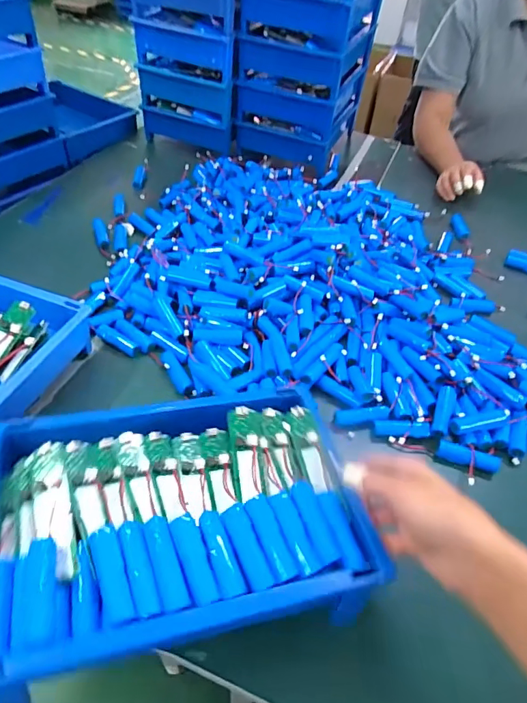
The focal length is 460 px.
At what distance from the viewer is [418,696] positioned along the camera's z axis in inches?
15.59

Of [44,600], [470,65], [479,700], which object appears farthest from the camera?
[470,65]

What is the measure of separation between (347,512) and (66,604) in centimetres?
22.7

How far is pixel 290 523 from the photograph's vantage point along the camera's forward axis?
37.7 cm

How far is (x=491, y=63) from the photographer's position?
40.75 inches

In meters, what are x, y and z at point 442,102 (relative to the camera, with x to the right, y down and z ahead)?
(0.414, -0.575, 1.073)

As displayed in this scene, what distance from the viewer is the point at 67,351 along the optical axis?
1.884ft

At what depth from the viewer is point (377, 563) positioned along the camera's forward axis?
0.362 meters

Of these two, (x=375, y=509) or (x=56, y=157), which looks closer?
(x=375, y=509)

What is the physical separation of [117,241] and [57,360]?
301 mm

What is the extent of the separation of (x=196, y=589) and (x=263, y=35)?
36.66 inches

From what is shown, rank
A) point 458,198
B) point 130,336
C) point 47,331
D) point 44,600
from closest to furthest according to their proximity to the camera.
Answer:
point 44,600, point 47,331, point 130,336, point 458,198

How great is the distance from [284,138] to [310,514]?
0.840m

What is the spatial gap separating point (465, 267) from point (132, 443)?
0.628 metres

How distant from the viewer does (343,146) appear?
45.28 inches

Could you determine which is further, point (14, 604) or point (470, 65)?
point (470, 65)

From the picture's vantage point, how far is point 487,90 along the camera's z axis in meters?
1.060

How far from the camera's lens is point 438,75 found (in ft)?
3.591

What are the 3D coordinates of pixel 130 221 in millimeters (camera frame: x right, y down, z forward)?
(-241, -236, 843)

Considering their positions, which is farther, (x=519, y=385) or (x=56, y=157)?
(x=56, y=157)

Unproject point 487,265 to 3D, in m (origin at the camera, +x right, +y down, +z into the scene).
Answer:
(0.389, -0.150, 0.806)

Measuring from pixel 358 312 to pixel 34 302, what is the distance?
43.3cm

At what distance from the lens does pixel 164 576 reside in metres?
0.339
